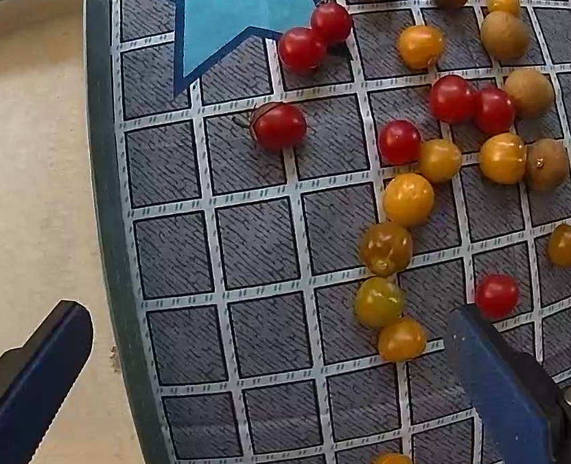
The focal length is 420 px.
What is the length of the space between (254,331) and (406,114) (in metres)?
0.126

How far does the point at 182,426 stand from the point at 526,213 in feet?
0.671

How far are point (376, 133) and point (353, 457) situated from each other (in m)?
0.163

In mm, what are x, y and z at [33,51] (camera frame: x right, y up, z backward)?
(-139, 97, -189)

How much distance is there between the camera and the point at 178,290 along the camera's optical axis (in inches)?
7.59

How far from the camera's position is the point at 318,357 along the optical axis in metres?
0.194

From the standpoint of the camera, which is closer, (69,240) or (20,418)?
(20,418)

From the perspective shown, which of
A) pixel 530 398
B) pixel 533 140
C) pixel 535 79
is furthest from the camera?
pixel 533 140

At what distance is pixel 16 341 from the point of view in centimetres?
18.7

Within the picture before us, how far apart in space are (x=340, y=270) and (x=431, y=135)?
0.079 m

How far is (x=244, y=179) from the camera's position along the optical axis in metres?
0.193

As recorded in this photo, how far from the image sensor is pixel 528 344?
0.196 m

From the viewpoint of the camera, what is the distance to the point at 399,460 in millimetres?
185

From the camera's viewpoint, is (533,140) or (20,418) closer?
(20,418)

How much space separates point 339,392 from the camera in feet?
0.636

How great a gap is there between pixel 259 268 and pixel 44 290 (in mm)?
109

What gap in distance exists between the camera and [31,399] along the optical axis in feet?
0.245

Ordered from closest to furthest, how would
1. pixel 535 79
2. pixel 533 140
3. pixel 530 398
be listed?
1. pixel 530 398
2. pixel 535 79
3. pixel 533 140

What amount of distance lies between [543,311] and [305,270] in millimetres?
133

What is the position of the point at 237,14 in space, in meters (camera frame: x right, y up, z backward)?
(-0.024, 0.109, -0.193)

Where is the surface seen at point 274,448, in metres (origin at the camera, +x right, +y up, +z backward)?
(-0.004, -0.109, -0.193)

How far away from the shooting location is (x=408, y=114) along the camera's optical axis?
0.195 m

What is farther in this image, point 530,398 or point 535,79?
point 535,79
